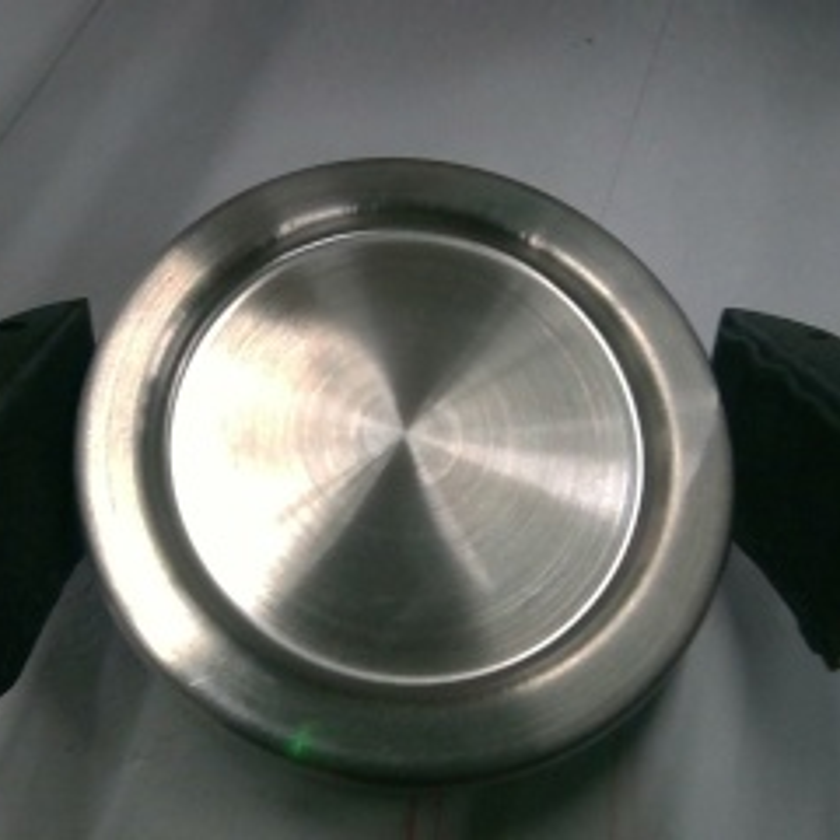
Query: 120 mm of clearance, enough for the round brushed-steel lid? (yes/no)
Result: yes
